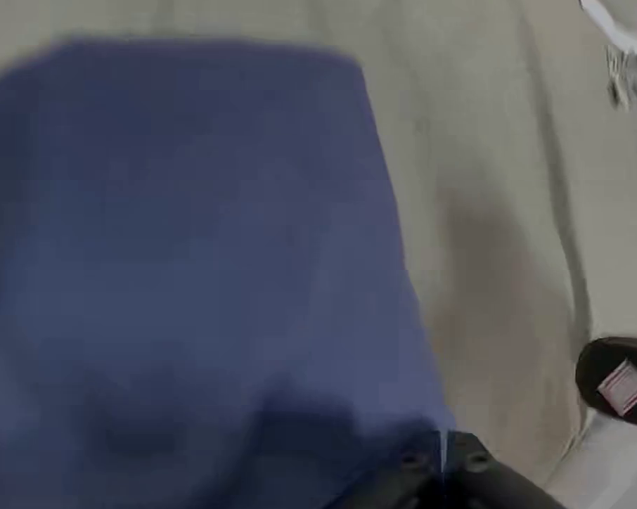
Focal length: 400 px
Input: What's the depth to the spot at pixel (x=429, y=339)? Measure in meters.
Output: 0.143 meters.
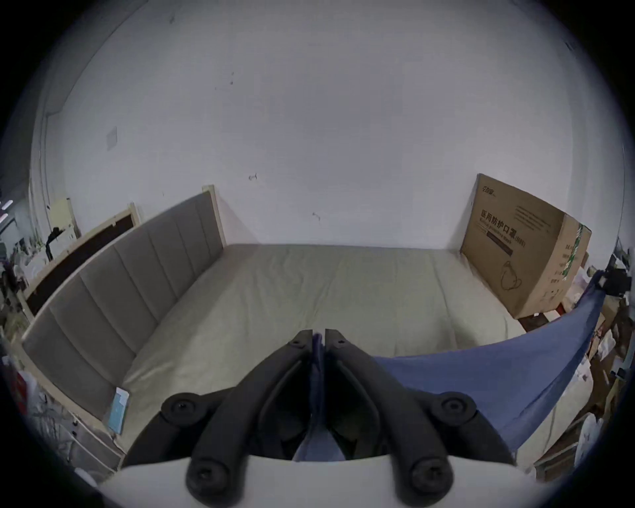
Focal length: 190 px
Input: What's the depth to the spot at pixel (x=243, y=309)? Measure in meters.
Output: 0.638 meters.
